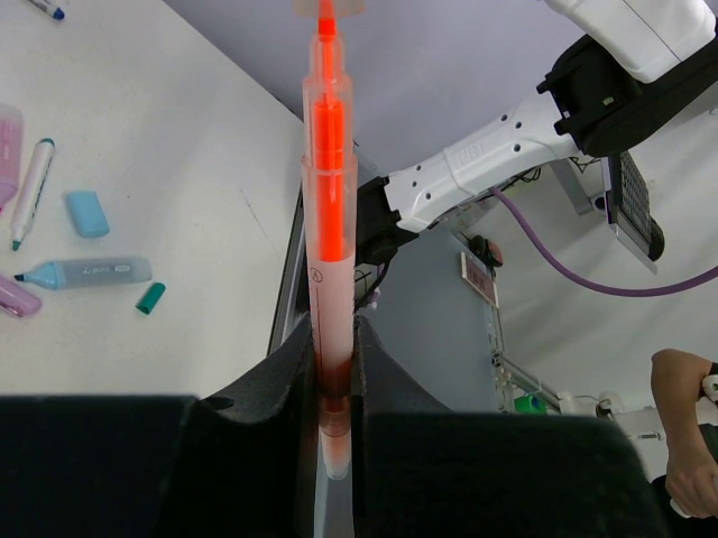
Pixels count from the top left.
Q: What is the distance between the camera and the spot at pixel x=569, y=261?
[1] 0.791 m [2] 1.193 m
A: 2
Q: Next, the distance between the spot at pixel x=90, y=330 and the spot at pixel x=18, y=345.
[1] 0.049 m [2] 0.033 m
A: 1
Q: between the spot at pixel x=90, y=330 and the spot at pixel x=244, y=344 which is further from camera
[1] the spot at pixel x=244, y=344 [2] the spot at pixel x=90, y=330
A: 1
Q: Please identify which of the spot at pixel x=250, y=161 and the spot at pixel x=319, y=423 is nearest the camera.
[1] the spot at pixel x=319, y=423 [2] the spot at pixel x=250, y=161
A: 1
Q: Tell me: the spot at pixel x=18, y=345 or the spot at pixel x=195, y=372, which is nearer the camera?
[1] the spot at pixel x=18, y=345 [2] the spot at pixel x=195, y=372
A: 1
